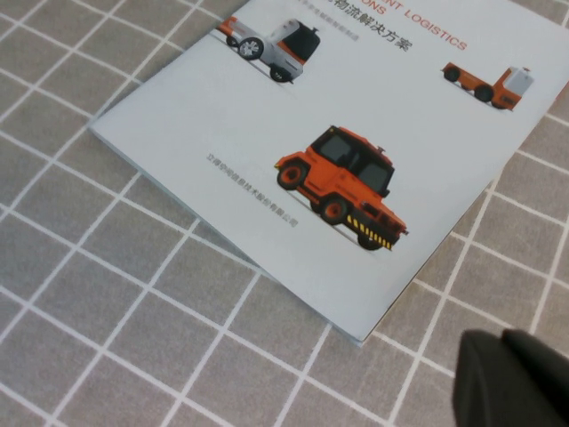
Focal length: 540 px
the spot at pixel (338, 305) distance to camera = 0.287 m.
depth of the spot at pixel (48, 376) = 0.265 m.
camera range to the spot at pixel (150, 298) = 0.285 m.
